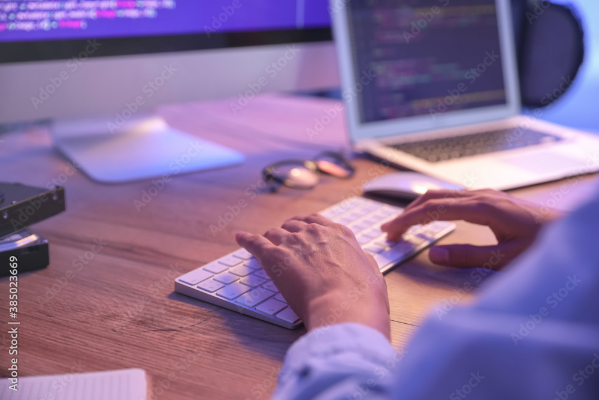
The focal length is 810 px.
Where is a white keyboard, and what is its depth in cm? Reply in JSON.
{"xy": [266, 298], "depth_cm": 61.6}
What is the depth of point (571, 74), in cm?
110.9
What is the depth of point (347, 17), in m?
0.96
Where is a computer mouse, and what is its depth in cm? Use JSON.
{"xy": [405, 185], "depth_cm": 81.4}
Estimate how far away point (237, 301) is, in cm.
61.2
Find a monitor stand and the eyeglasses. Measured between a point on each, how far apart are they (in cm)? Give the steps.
Monitor stand: pixel (136, 149), depth ≈ 93.7 cm
Eyeglasses: pixel (308, 170), depth ≈ 88.5 cm
Difference in the image plane ≈ 20.1 cm
Depth difference = 93.7 − 88.5 = 5.2 cm
Total distance = √(difference in the image plane² + depth difference²) = √(20.1² + 5.2²) = 20.8 cm
